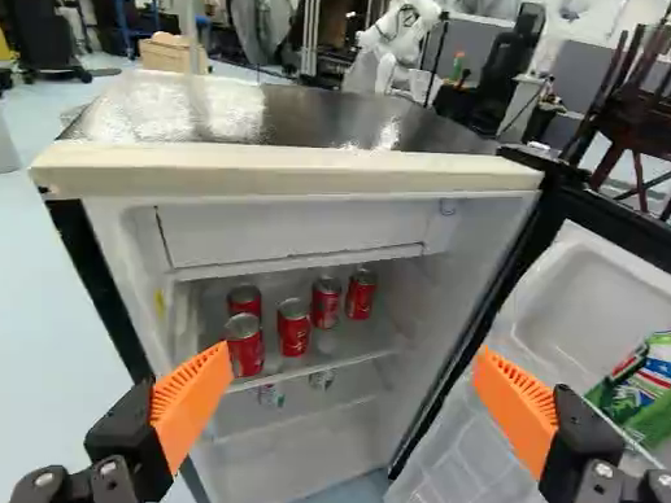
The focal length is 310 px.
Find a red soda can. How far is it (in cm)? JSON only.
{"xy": [326, 291], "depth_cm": 58.4}
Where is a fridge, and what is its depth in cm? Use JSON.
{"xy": [191, 188], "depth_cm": 21.7}
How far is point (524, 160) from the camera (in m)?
0.348
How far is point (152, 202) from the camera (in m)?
0.215
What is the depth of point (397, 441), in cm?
74.9
